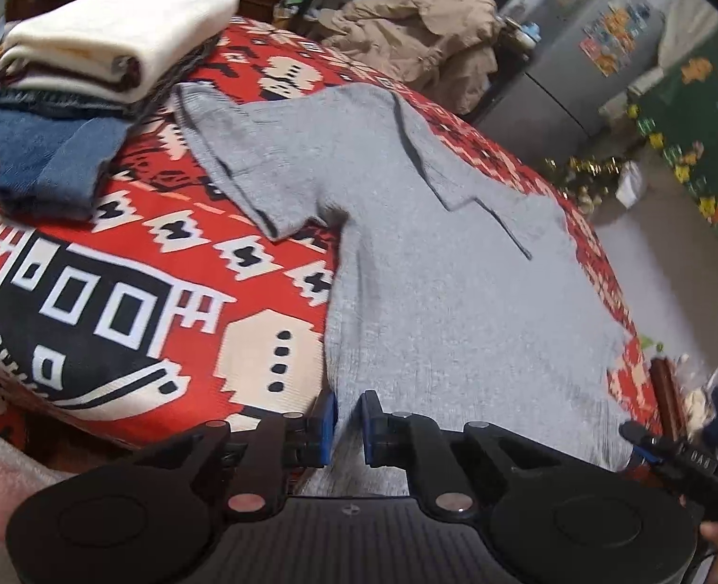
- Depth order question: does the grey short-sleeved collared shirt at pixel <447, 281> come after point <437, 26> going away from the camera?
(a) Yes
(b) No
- b
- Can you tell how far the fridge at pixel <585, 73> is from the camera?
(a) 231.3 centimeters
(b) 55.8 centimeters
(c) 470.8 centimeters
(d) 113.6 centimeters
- d
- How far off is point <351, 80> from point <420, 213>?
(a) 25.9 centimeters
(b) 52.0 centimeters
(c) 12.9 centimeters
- a
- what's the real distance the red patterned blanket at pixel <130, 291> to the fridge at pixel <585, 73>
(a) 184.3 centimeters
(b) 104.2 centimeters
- a
